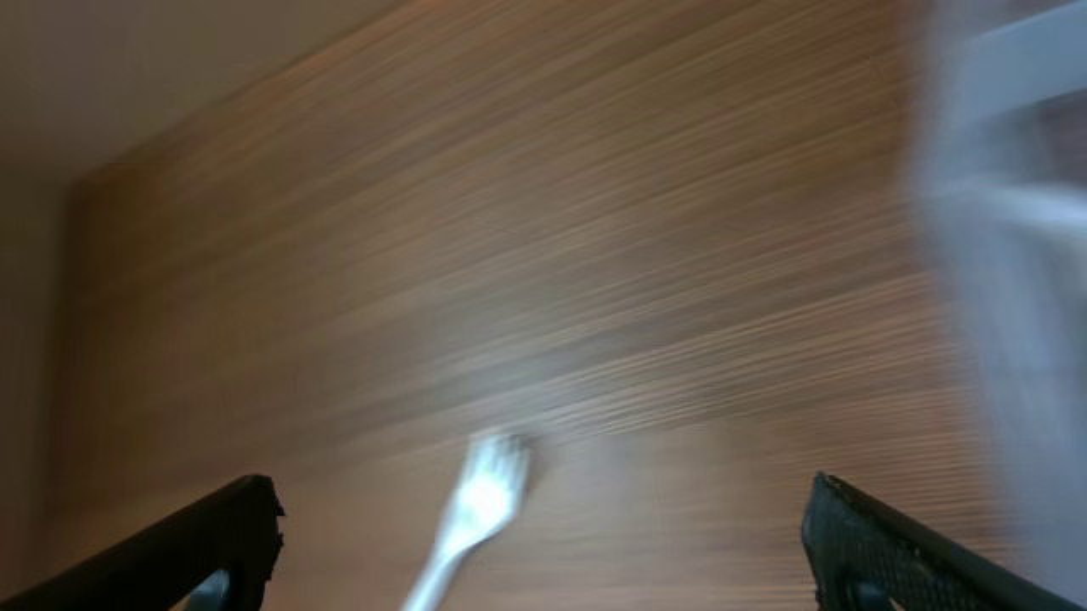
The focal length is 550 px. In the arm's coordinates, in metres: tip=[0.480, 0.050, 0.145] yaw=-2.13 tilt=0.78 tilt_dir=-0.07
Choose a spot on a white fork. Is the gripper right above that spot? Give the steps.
White fork: at (484, 501)
Where the gripper would land: (698, 458)
Gap right in the image ≈ -0.101 m
Gap up in the image ≈ -0.023 m
Image right, in the arm's axes = (cos(yaw), sin(yaw)) = (cos(-2.13), sin(-2.13)) = (-0.531, -0.848)
Image up, in the arm's axes = (-sin(yaw), cos(yaw)) = (0.848, -0.531)
Move = gap right × image right + gap up × image up = -0.101 × (-0.531, -0.848) + (-0.023) × (0.848, -0.531) = (0.034, 0.098) m
New position = tip + move = (0.480, 0.050) + (0.034, 0.098) = (0.514, 0.148) m
Length of the move = √(0.034² + 0.098²) = 0.104 m
Lined up (within 0.02 m)? 0.104 ≥ 0.02, so no
